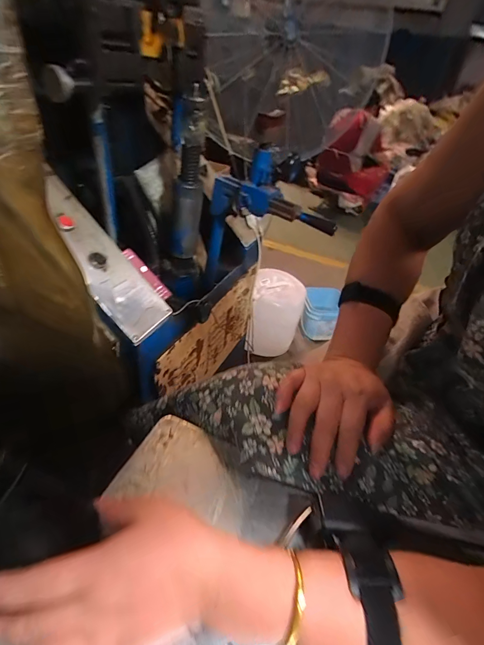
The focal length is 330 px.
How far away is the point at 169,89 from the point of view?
0.89 m

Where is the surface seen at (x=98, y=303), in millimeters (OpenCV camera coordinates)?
(-277, -37, 637)

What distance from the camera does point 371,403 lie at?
1.126 ft

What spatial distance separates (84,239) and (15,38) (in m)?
0.47

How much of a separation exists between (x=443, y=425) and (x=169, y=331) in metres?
0.55

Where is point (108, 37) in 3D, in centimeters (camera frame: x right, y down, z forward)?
(-22.5, -47.8, 55.5)

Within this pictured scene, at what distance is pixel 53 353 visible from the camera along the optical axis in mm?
743

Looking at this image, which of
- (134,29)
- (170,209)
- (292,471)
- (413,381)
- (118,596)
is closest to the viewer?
(118,596)

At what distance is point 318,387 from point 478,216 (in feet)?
0.69

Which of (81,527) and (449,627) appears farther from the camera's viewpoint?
(81,527)

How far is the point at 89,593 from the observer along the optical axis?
21.5 centimetres

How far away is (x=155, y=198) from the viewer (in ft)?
2.93

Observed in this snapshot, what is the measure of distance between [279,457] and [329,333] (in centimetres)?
143.7

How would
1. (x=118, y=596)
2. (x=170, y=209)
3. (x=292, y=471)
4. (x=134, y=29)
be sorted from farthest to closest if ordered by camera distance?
1. (x=170, y=209)
2. (x=134, y=29)
3. (x=292, y=471)
4. (x=118, y=596)

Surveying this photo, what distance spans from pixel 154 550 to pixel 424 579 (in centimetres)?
19.8

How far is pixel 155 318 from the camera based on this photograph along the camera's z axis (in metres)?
0.71

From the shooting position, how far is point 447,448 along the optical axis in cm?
33.7

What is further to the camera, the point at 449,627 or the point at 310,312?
the point at 310,312

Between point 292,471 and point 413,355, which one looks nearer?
point 292,471

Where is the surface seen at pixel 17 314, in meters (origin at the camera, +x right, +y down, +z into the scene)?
(-0.472, -0.018, 0.695)

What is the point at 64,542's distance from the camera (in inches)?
12.64

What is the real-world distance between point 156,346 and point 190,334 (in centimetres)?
13.5

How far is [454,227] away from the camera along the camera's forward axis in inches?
14.81
